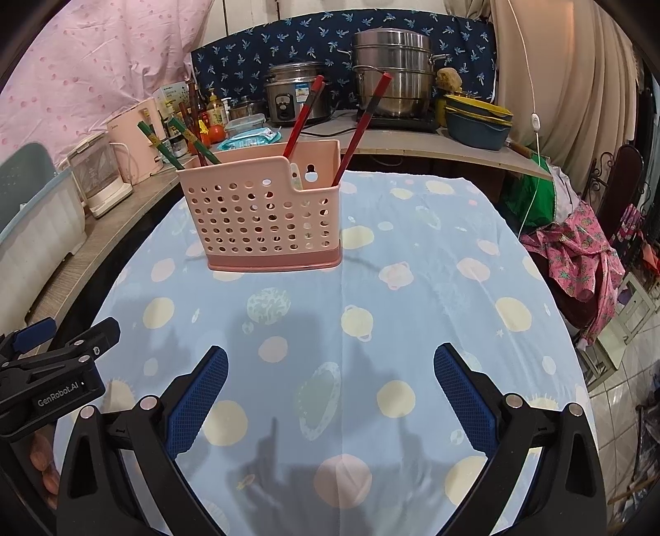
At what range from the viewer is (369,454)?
17.2 centimetres

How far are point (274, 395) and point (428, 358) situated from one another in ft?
0.495

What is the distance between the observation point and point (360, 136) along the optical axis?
20.4 centimetres

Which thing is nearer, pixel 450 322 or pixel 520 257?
pixel 450 322

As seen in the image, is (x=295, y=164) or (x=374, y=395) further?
(x=295, y=164)

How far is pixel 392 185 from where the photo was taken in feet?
1.574

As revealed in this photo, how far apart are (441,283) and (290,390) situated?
21.0cm

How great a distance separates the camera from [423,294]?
0.281 metres

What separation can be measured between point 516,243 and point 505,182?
56.0 centimetres

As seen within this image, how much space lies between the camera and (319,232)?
0.967 feet

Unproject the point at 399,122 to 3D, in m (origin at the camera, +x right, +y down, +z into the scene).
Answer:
(0.222, -0.508, 0.704)

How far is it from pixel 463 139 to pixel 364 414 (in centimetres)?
80.2

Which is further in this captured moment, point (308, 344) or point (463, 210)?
point (463, 210)

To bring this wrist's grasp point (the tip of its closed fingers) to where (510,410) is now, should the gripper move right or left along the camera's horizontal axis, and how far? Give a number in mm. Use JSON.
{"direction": "right", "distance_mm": 52}

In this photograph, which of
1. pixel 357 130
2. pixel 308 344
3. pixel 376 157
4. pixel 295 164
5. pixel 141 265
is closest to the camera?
pixel 357 130

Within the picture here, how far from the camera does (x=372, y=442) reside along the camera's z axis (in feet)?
0.586

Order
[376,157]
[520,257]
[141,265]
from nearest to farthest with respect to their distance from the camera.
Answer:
[520,257] < [141,265] < [376,157]

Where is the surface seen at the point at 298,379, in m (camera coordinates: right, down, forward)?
(-0.031, 0.095, 0.223)

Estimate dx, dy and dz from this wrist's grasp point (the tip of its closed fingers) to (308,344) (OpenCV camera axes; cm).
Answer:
(-2.4, 3.0, 12.0)

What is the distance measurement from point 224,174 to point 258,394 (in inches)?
8.73

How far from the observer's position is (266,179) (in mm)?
241

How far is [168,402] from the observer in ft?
0.207

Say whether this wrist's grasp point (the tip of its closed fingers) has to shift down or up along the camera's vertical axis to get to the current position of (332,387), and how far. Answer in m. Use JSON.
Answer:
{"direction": "down", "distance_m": 0.063}

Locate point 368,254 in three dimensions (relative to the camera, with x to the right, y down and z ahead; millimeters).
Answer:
(49, -30, 336)

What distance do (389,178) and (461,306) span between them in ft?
1.119

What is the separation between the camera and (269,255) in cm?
31.1

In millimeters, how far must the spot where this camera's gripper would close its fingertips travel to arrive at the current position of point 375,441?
117
